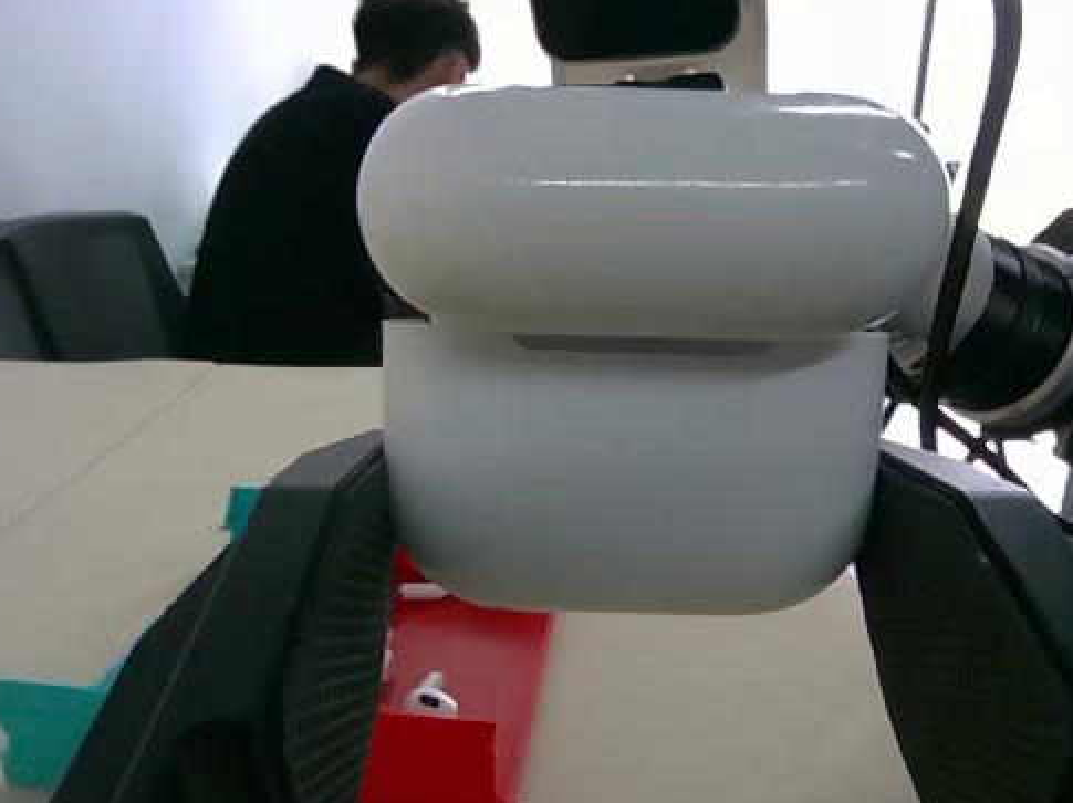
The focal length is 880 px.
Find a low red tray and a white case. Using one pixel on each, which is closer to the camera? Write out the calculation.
Low red tray: at (456, 722), depth: about 23.5 cm
White case: at (644, 436), depth: about 8.3 cm
Comparison: 8.3 < 23.5
Answer: white case
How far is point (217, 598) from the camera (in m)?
0.066
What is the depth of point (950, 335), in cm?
25.3
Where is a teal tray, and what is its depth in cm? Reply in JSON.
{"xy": [47, 722], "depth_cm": 26.1}
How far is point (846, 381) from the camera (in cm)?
8.4
